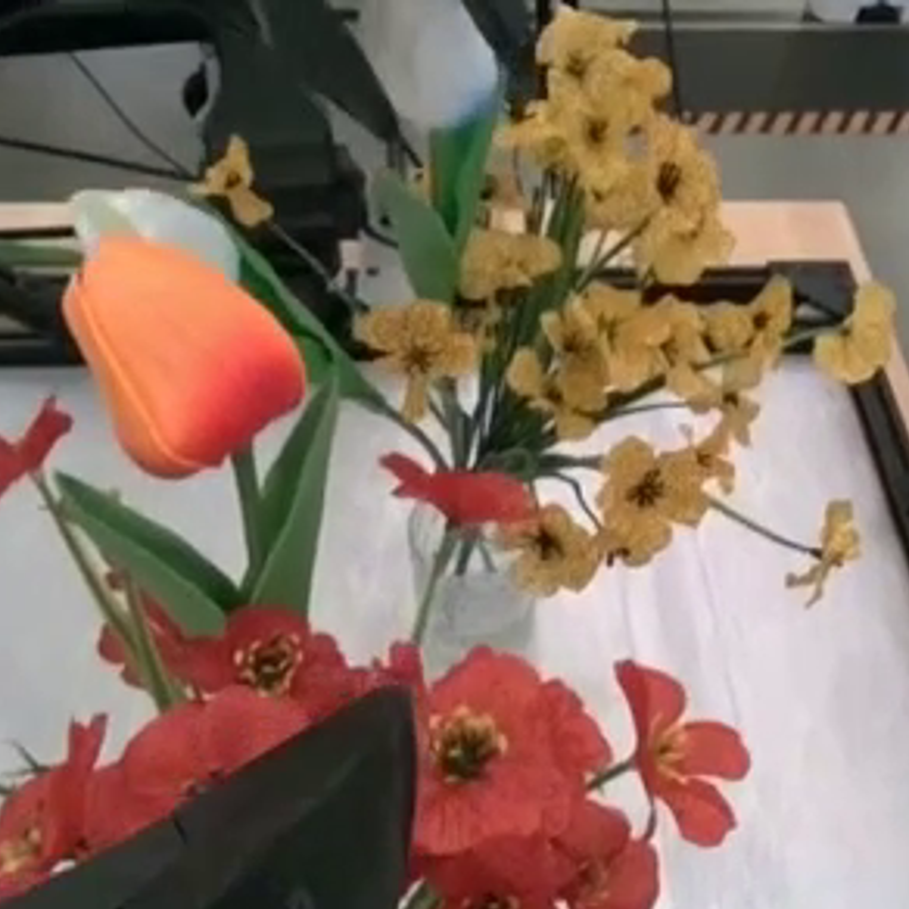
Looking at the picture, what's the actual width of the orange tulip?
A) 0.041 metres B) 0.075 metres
A)
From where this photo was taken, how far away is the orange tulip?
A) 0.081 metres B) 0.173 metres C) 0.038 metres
B)
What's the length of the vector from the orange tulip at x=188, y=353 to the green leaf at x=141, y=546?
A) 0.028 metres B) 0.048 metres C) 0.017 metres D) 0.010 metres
B)
